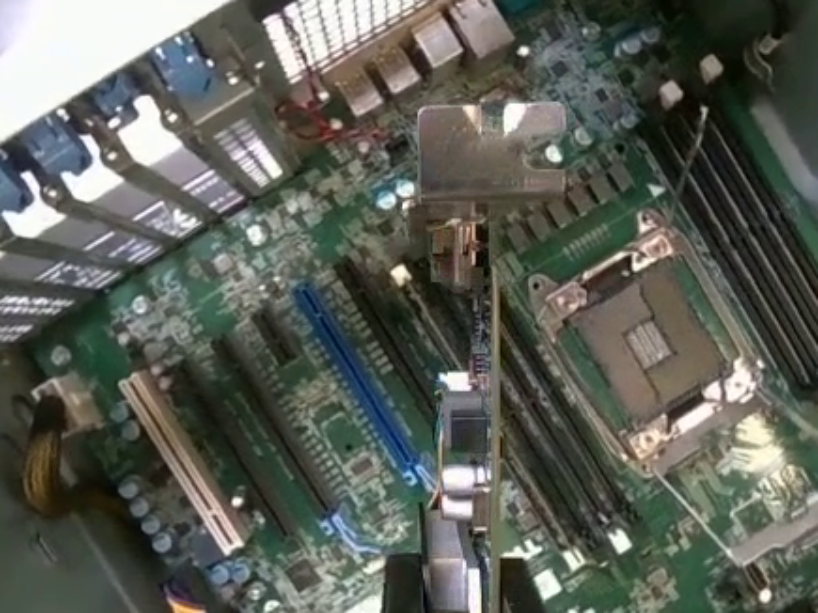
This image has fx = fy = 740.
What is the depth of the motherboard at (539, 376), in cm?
32.0
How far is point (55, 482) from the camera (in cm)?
25.8
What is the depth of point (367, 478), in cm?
32.2
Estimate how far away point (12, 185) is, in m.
0.20
